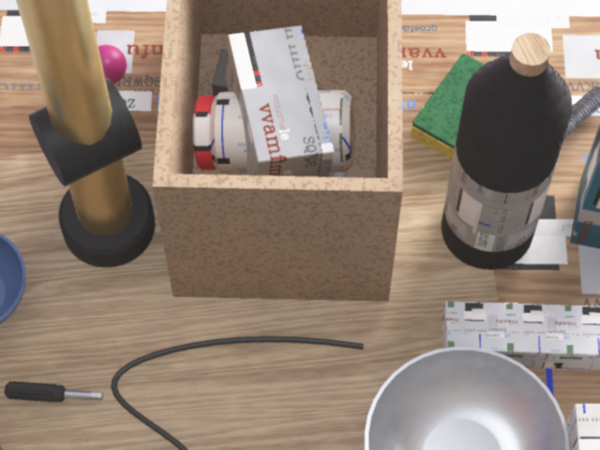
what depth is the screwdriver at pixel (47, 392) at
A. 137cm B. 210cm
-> A
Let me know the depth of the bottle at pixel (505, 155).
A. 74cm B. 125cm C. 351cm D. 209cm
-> B
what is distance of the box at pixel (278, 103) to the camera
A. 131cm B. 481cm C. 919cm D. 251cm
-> A
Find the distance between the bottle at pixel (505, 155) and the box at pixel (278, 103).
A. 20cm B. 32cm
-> A
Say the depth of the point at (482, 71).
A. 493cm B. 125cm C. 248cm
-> B
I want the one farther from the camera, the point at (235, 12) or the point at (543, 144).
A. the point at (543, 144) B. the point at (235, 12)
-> B
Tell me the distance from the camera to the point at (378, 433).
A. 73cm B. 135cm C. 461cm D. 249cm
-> B
